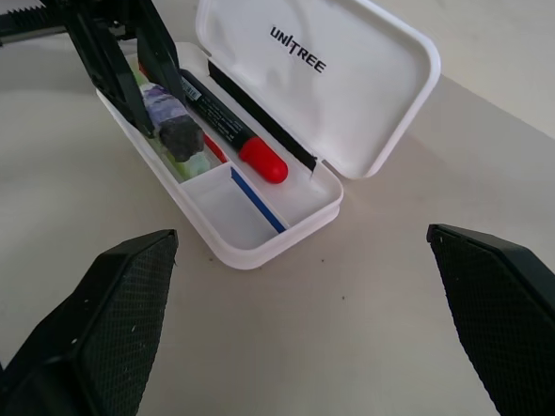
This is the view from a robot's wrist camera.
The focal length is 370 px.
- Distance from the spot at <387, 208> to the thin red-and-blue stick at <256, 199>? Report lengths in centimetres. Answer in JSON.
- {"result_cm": 8.7}
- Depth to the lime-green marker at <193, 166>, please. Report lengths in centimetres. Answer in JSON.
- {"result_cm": 21.9}
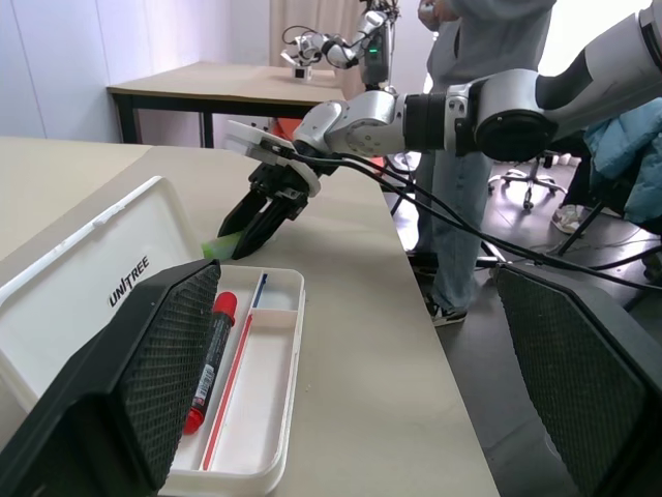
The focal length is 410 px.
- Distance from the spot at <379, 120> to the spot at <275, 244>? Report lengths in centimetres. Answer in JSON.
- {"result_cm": 16.2}
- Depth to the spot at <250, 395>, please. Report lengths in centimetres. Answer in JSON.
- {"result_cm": 24.4}
